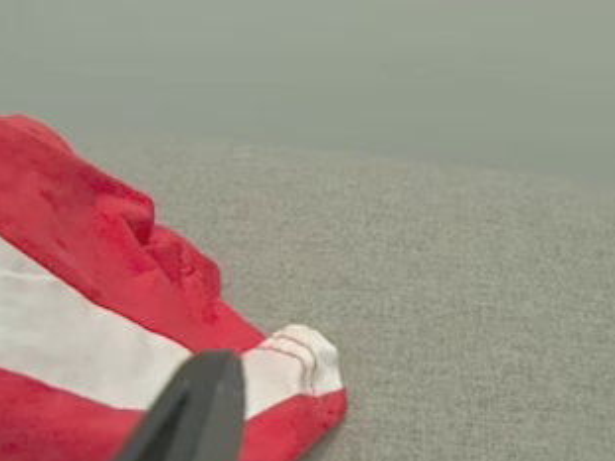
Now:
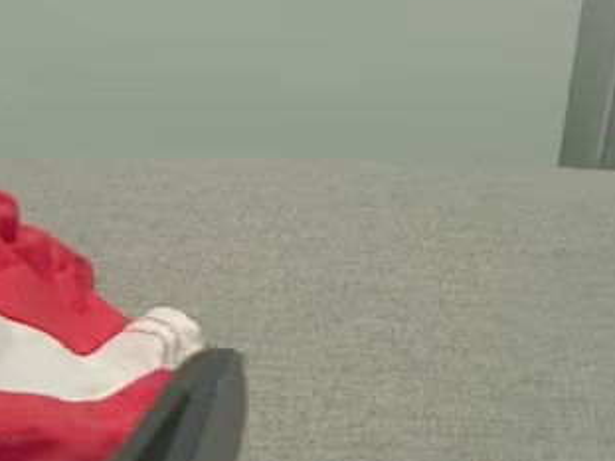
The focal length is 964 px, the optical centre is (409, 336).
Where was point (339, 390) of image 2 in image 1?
[476, 427]
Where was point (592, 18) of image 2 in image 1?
out of view
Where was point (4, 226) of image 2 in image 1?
[141, 227]
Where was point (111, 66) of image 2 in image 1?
[222, 50]
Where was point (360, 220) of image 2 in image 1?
[490, 238]
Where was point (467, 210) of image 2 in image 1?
[601, 235]
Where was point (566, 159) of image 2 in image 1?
out of view
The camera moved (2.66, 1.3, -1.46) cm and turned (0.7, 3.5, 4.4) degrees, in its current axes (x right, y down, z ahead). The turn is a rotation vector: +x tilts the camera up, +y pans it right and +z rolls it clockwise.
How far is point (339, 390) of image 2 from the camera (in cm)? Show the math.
In image 1: (476, 427)
Lens distortion: small
Corrected for the turn = (476, 427) rotated by (-0.7, -3.5, -4.4) degrees = (424, 435)
Parallax in x = 424 - 339 = 85 px
Pixels from centre = 424 - 409 = 15 px
Depth = (focal length × move right - pixels from centre × move ahead) / parallax = (964 × 2.66 - 15 × (-1.46)) / 85 = (2564.24 - (-21.9)) / 85 = 2586.14 / 85 = 30.4 cm
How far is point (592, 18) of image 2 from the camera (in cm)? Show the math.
In image 1: out of view, so can't triangulate
Estimated depth ≈ 75.0 cm
